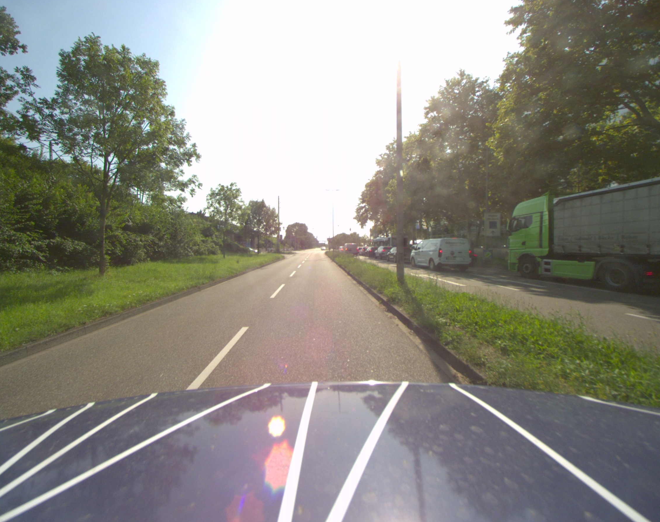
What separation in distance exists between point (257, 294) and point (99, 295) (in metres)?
4.96

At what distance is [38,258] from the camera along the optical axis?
1031cm

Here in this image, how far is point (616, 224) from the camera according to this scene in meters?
9.21

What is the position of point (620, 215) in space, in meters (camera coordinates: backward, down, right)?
(-9.13, -1.49, 9.29)

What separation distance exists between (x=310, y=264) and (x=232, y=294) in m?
14.7

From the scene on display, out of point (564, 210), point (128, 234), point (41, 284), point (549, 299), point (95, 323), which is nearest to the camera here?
point (95, 323)

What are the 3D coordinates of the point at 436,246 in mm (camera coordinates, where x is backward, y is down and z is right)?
(-15779, -851, 6078)

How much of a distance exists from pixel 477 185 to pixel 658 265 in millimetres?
15673

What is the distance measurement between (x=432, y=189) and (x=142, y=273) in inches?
887

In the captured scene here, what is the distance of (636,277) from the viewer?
877cm

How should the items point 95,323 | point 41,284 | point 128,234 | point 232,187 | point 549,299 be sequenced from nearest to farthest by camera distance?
1. point 95,323
2. point 549,299
3. point 41,284
4. point 128,234
5. point 232,187

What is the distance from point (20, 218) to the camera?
30.7ft

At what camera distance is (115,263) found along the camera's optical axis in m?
13.6

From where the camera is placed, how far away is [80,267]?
469 inches

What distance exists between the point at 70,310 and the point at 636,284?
15599mm

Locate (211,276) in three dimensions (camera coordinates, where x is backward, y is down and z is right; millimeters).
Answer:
(-11856, 694, -5431)

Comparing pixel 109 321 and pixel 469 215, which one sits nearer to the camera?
pixel 109 321

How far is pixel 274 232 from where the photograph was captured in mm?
38503

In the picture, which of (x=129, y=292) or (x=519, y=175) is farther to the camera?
(x=519, y=175)

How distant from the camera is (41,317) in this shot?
5.26 meters

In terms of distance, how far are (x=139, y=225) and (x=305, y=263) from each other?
44.5 ft

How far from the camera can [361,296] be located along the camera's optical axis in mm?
8661
